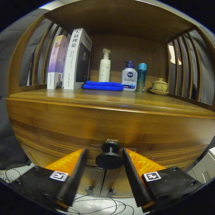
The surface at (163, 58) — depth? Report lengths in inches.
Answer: 16.0
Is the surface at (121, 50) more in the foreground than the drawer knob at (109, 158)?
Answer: No.
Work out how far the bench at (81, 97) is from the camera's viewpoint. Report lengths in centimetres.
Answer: 15.4
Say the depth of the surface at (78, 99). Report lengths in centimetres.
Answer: 13.9
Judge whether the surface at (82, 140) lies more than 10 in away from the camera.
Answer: No.
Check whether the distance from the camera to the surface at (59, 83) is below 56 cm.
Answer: Yes.
